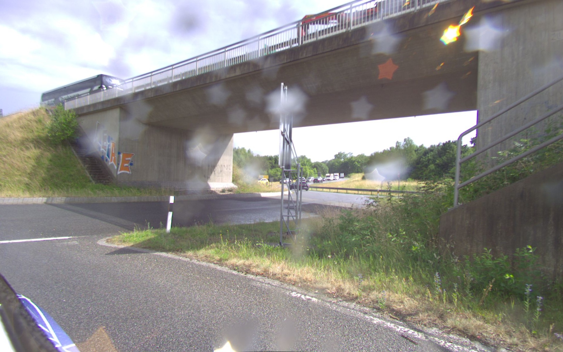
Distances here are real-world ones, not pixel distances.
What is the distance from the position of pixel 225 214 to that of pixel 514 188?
33.3 ft

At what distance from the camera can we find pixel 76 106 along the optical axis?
24.3m

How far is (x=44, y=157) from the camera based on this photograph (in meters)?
19.2

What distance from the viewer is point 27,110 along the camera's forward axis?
84.5 ft

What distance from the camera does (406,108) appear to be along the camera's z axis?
1597 centimetres

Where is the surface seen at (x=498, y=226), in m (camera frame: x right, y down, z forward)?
(3.27, 0.74, 4.33)

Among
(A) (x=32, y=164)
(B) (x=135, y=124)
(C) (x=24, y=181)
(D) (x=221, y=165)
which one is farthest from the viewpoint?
(D) (x=221, y=165)

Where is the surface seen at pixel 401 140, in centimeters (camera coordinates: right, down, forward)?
(3237, -868, 7597)

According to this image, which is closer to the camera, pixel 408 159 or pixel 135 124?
pixel 135 124

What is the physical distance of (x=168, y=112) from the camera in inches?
752

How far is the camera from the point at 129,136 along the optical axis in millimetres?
21104

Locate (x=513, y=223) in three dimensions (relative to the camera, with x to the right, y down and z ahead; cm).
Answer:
(344, 69, 424)

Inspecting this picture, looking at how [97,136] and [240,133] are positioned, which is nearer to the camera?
[97,136]

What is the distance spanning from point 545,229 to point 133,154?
22.5 metres

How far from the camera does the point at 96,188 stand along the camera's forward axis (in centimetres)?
1799

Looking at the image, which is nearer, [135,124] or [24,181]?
[24,181]

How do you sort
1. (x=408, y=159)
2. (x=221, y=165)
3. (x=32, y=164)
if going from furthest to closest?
(x=408, y=159), (x=221, y=165), (x=32, y=164)

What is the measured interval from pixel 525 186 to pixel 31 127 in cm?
2795

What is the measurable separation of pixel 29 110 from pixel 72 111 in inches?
258

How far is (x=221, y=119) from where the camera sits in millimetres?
19491

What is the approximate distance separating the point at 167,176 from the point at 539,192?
23273mm

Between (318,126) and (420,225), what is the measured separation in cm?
1650

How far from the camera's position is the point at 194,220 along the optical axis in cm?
1090
